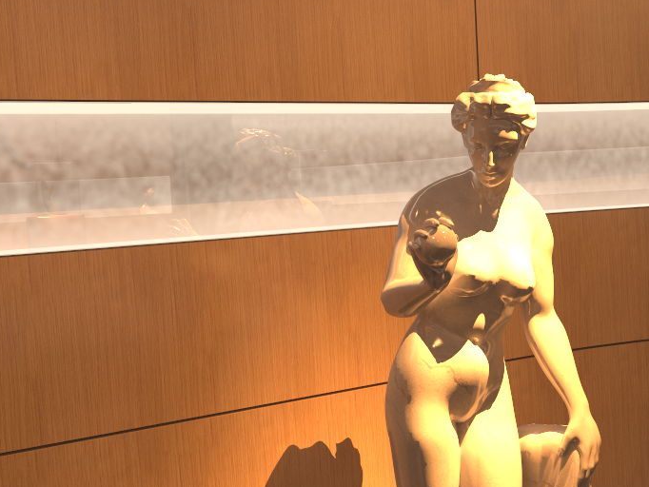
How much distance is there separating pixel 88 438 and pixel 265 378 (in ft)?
1.80

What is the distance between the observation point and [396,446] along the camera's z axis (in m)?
2.19

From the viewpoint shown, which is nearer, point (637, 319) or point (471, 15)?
point (471, 15)

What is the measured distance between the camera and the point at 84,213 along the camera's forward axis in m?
2.28

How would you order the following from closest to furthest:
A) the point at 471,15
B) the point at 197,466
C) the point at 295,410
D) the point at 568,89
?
the point at 197,466
the point at 295,410
the point at 471,15
the point at 568,89

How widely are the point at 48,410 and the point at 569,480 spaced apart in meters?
1.39

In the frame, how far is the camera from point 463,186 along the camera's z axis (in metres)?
2.19

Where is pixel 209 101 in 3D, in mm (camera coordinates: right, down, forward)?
(-335, -416, 2457)

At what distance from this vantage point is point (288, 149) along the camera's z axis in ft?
8.50

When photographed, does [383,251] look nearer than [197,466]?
No

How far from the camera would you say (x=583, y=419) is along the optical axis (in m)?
2.21

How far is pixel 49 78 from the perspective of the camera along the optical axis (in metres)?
2.22

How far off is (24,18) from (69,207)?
20.0 inches

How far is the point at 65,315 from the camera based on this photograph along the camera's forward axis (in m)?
2.26

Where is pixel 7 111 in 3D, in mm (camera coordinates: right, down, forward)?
(-826, -343, 2175)

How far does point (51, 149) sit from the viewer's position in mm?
2234

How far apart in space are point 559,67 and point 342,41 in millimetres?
919

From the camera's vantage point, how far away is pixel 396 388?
2.18 m

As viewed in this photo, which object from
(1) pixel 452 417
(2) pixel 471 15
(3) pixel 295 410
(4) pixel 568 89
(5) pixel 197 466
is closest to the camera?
(1) pixel 452 417

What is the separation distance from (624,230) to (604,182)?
8.1 inches

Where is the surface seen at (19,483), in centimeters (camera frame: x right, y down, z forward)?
(-80, 63, 221)

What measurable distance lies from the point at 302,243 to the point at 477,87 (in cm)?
80

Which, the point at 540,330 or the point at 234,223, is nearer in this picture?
the point at 540,330
